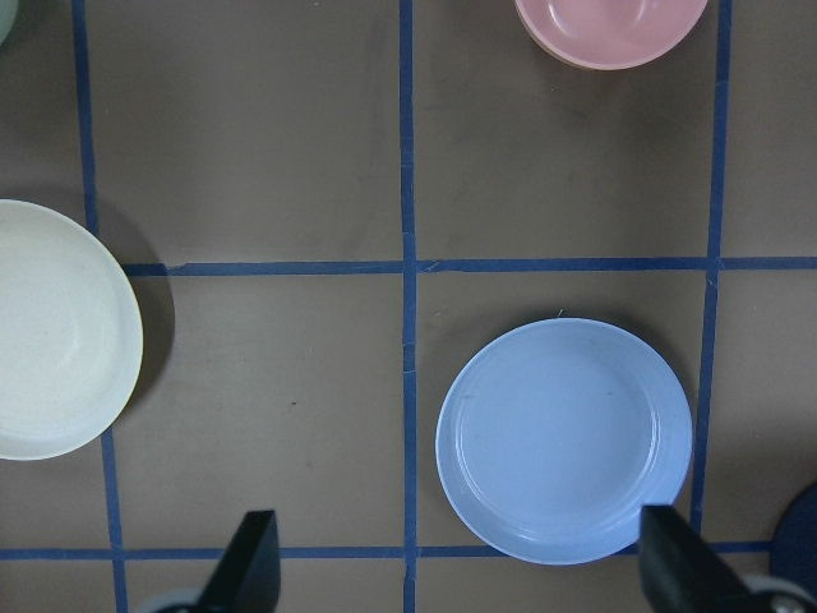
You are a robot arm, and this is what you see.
The sideways and vertical offset from the gripper's axis to the white plate at (x=69, y=312) is 28 cm left and 2 cm up.
The left/right displacement of the pink plate at (x=603, y=35) relative to the tool tip is 13 cm right.
In the end effector frame, the vertical misalignment between the approach axis and the pink plate at (x=603, y=35) is 23 cm up.
The z-distance from the camera to the white plate at (x=69, y=312) is 46 cm.
